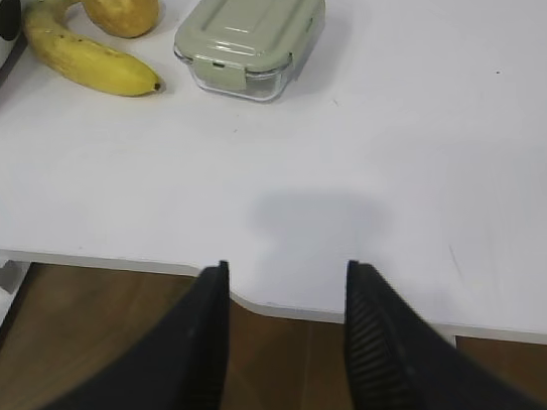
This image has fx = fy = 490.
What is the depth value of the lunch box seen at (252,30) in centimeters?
Around 41.3 cm

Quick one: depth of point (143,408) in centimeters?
Around 6.6 cm

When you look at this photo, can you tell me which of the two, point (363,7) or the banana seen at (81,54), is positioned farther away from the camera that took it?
Point (363,7)

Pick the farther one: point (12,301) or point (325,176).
Point (12,301)

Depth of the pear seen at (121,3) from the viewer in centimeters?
Around 47.2 cm

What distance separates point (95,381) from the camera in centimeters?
Around 7.5 cm

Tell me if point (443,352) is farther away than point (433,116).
Nope

